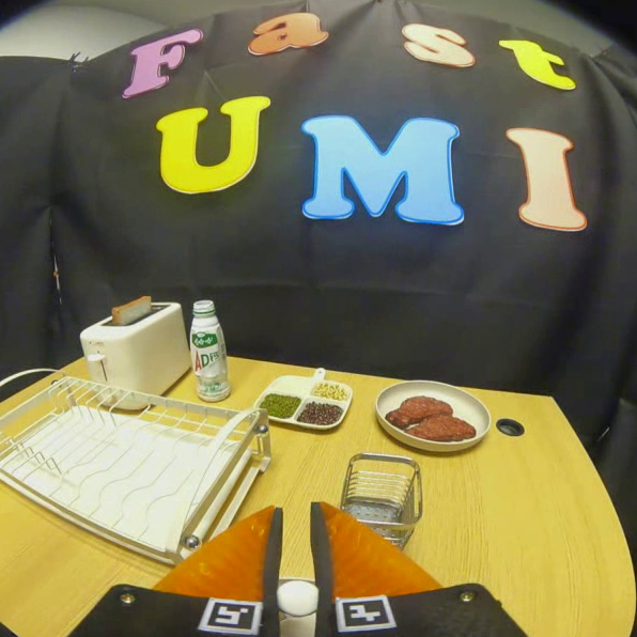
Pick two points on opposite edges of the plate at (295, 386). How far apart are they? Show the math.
True size: about 15.8 cm
Opposite edges: (264, 389), (348, 405)
Apparent size = sqrt((348 - 264)^2 + (405 - 389)^2) = 86 px
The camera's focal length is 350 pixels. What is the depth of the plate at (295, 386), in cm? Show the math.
Depth = focal length * true size / apparent size = 350 * 15.8 / 86 = 64.3 cm
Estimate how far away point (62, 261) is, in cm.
85.1
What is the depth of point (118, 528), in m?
0.31
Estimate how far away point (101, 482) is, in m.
0.38
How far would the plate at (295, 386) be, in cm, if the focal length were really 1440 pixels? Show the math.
Depth = focal length * true size / apparent size = 1440 * 15.8 / 86 = 264.6 cm
